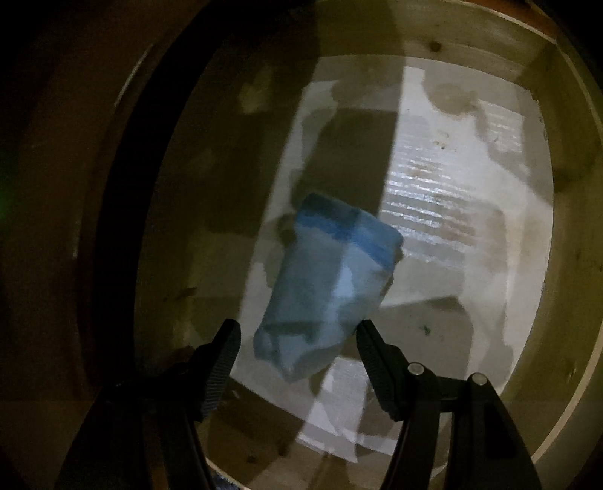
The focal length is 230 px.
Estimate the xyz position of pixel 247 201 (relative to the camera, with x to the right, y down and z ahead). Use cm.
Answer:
(-4.3, -4.8, 18.8)

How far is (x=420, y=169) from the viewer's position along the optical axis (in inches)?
5.14

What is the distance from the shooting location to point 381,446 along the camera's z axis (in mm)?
126

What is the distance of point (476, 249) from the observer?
11.2 cm

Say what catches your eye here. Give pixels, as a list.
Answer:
- open wooden drawer (565, 158)

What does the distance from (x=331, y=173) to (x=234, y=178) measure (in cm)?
9.0

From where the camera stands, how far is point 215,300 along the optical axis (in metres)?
0.20

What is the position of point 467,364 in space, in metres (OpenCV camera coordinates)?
(0.108, 0.067, 0.108)

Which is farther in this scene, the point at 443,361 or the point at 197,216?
the point at 197,216

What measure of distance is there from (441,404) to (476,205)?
0.12 meters

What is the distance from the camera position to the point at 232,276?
0.19m

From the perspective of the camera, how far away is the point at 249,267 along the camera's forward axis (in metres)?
0.18

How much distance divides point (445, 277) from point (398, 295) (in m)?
0.03

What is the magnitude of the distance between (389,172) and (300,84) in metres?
0.12

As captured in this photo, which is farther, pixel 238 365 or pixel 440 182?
pixel 238 365

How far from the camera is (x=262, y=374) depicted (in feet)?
0.57

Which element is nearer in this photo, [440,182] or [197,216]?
[440,182]

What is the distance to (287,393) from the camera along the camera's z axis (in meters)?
0.16
